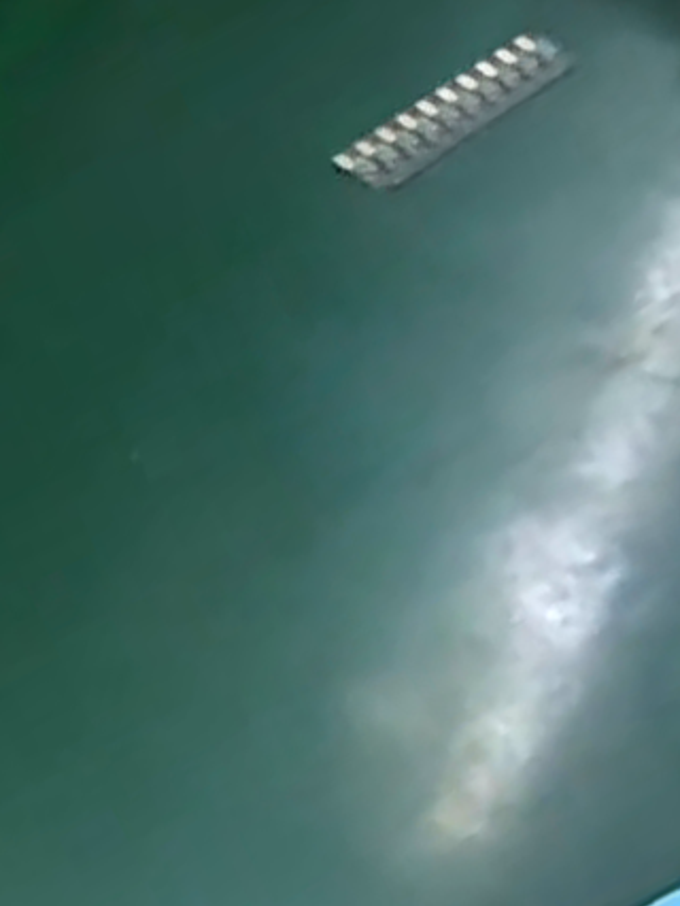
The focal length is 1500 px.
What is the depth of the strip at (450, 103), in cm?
53.6
